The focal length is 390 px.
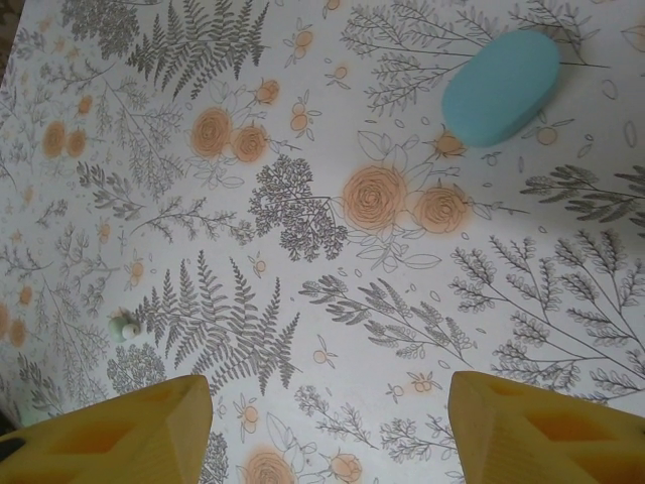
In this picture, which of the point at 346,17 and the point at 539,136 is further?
the point at 346,17

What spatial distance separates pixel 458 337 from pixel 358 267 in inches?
2.73

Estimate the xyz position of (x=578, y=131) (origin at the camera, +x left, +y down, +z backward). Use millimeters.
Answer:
(-127, -55, -196)

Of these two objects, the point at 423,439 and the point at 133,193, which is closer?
the point at 423,439

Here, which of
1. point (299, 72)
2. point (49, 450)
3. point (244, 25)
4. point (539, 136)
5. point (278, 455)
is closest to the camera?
point (49, 450)

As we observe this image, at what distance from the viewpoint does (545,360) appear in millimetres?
192

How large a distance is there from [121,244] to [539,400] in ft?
1.14

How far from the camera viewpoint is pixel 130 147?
0.35 metres

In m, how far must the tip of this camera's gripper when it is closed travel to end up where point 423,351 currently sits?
0.14

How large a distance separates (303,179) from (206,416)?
7.57 inches

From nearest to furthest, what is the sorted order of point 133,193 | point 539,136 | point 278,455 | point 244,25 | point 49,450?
point 49,450
point 539,136
point 278,455
point 244,25
point 133,193

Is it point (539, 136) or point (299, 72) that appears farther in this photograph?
point (299, 72)

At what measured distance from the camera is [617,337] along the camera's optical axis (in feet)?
0.59

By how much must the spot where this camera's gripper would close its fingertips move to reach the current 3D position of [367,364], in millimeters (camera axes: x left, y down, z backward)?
(-24, 37, -139)

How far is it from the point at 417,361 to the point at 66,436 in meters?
0.18

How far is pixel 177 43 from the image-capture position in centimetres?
33.4

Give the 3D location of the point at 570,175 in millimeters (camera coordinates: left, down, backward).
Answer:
(-123, -33, -195)

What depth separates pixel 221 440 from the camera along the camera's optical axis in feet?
0.90

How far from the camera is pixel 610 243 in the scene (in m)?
0.18

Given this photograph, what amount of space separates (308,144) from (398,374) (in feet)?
0.51

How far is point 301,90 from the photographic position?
0.895 feet

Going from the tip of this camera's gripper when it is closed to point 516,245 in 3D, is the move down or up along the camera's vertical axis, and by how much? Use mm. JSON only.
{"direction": "up", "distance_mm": 34}

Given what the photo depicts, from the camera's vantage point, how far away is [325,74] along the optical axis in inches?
10.45

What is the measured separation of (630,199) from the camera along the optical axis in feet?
0.60

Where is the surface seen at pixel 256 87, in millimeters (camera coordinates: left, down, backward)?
(51, -114, -291)

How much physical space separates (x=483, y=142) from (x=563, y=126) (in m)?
0.04

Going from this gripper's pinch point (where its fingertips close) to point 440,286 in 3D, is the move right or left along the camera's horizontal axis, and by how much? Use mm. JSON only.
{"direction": "right", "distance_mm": 63}
